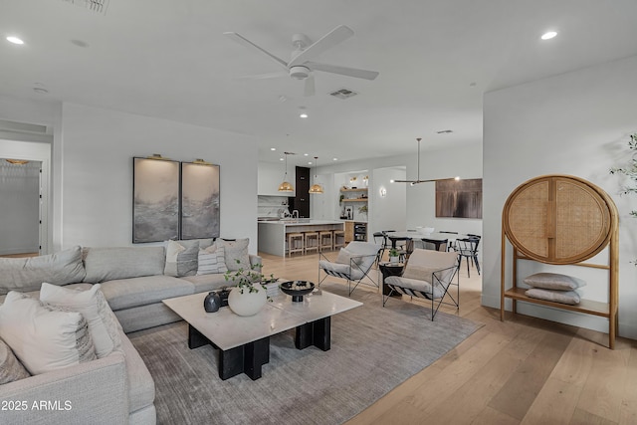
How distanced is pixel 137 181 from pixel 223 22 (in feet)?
11.7

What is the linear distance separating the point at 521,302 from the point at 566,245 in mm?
1056

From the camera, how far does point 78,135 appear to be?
4.75 metres

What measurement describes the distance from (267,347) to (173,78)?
3.26 m

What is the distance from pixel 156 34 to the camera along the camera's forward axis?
284 cm

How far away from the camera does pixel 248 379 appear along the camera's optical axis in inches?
96.8

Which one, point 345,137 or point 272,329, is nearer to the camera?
point 272,329

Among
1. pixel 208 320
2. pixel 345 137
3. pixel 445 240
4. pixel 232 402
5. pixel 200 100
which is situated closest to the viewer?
pixel 232 402

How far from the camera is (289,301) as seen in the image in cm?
325

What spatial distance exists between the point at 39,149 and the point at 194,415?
24.1ft

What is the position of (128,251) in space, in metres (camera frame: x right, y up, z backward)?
(-2.34, -0.48, -3.90)

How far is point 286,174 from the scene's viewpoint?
1150 centimetres

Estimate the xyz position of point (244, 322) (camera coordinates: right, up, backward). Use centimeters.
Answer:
(-62, -92, -264)

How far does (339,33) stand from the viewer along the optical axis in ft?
7.02

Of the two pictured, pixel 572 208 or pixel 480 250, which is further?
pixel 480 250

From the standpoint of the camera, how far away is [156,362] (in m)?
2.70

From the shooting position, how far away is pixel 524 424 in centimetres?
200

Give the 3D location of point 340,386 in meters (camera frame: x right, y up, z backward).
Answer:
(0.17, -1.31, -2.37)

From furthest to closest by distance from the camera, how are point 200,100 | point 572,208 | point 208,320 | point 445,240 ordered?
point 445,240, point 200,100, point 572,208, point 208,320

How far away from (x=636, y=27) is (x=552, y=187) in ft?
4.96

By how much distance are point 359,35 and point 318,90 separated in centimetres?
141

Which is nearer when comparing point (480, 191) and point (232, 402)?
point (232, 402)

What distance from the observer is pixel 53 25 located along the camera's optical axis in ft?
8.89
